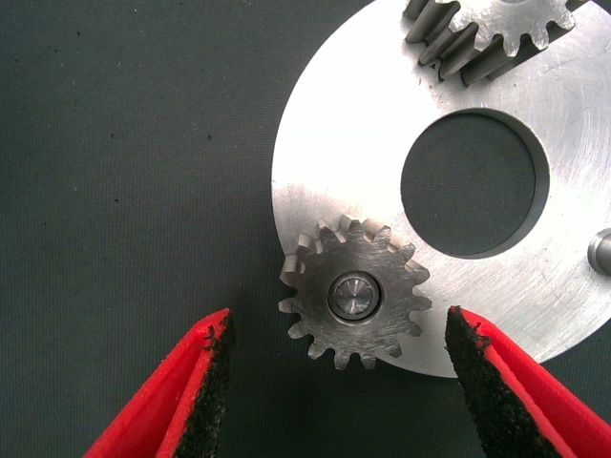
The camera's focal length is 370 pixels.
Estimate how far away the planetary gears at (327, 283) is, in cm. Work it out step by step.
Actual size ≈ 3.6 cm
Edges: (284, 266), (409, 316)
Size in pixels = √((409 - 284)² + (316 - 266)²) = 135 px
Distance from the camera = focal length · actual size / size in pixels = 370 · 3.6 / 135 = 9.9 cm
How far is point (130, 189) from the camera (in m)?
0.127
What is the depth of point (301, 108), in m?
0.118
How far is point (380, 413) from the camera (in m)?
0.137
